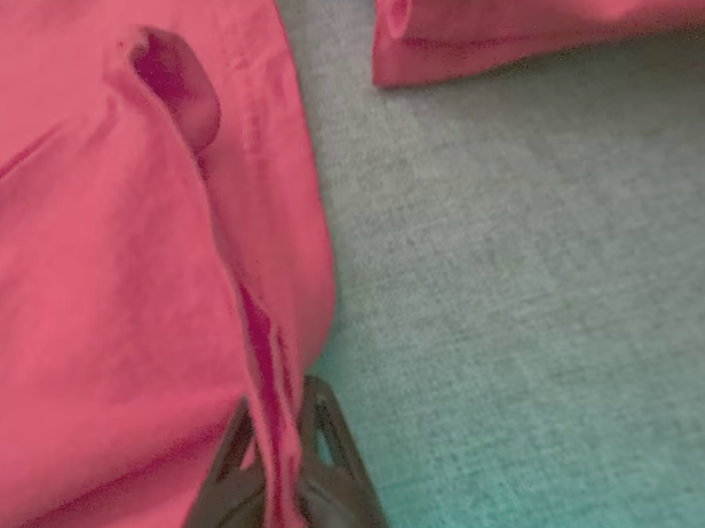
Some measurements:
Operator: Report the depth value at the spot at pixel (294, 333). Round it.
Robot: 11 cm.
Operator: From this vantage point, how far off is the spot at pixel (76, 174)? Round it.
Robot: 13 cm.
Operator: For this image, is the spot at pixel (505, 34) less than 5.4 cm away from the camera? (yes/no)
Robot: No.
Operator: If you measured from the camera, would the spot at pixel (183, 22) or the spot at pixel (644, 247) be closer?
Robot: The spot at pixel (644, 247).
